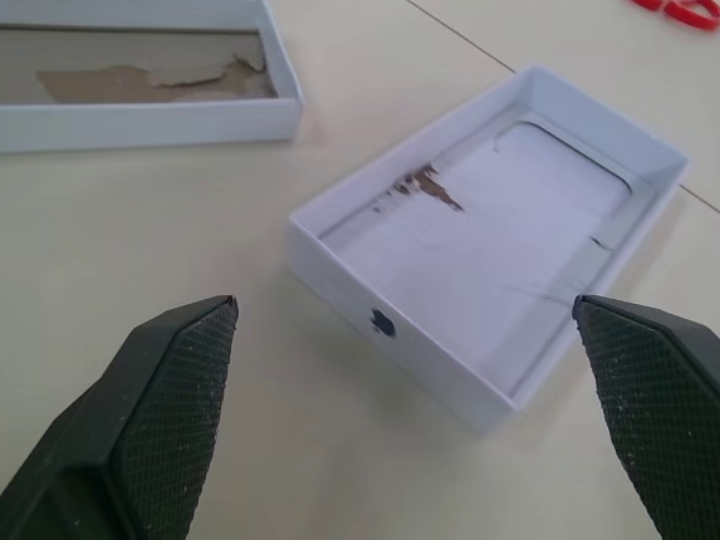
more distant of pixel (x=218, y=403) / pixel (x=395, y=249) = pixel (x=395, y=249)
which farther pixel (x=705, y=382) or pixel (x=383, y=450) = pixel (x=383, y=450)
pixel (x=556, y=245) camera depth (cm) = 25
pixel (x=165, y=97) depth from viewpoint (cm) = 26
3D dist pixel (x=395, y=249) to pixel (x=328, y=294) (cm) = 5
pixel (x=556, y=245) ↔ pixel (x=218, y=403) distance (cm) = 21
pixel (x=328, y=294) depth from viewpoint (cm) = 19
